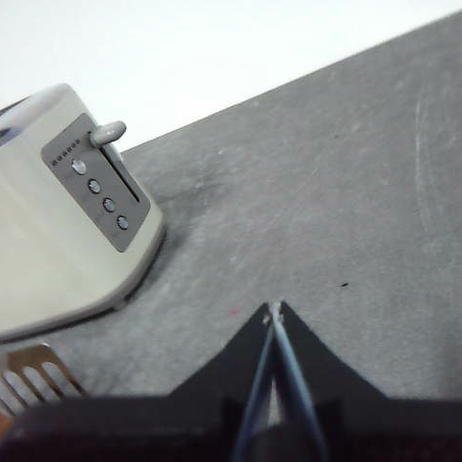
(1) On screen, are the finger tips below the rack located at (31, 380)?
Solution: No.
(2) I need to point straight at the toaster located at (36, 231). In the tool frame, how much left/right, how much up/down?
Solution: Move 19 centimeters left and 5 centimeters down.
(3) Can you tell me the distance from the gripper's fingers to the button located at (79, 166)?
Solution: It's 31 centimeters.
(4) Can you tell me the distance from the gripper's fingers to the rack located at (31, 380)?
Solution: It's 31 centimeters.
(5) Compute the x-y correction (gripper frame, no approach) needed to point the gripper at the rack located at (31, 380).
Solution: Shift 19 centimeters left and 16 centimeters down.
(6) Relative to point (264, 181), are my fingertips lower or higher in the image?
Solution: The fingertips are lower in the image.
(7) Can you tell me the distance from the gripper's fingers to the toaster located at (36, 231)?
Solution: It's 29 centimeters.
